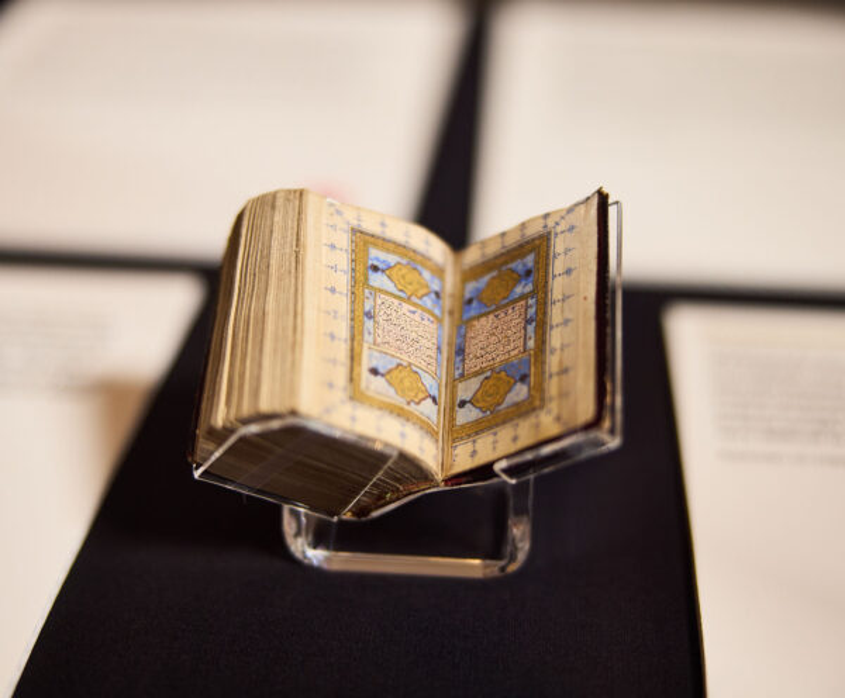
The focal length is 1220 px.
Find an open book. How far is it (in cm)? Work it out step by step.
Pixel: (397, 351)
Endpoints: (203, 390), (603, 311)
Size in pixels = sqrt((603 - 203)^2 + (390 - 311)^2) = 408 px
Physical size ≈ 12.5 cm
Depth = focal length * physical size / size in pixels = 1220 * 12.5 / 408 = 37.4 cm
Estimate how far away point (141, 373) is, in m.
0.478
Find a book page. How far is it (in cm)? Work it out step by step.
Pixel: (526, 337)
Endpoints: (489, 460), (559, 210)
Size in pixels = sqrt((559 - 489)^2 + (460 - 210)^2) = 260 px
Physical size ≈ 8.1 cm
Depth = focal length * physical size / size in pixels = 1220 * 8.1 / 260 = 38.0 cm
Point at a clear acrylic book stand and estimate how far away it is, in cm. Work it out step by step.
Pixel: (468, 510)
Endpoints: (324, 569), (620, 369)
Size in pixels = sqrt((620 - 324)^2 + (569 - 369)^2) = 357 px
Physical size ≈ 12.3 cm
Depth = focal length * physical size / size in pixels = 1220 * 12.3 / 357 = 42.0 cm
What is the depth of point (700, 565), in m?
0.414
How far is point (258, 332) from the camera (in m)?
0.362
